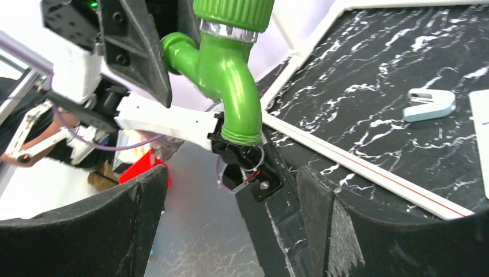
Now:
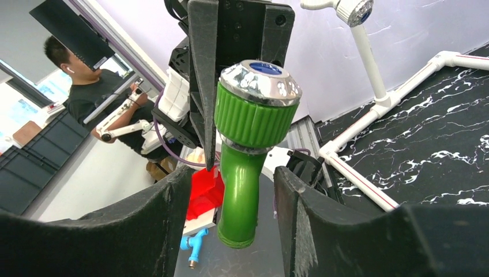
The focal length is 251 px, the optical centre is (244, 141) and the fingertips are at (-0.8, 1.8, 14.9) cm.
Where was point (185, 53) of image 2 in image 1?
[63, 5]
